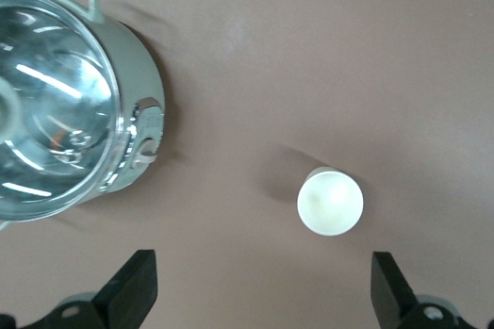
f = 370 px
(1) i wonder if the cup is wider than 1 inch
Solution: Yes
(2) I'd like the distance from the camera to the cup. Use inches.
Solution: About 17.3 inches
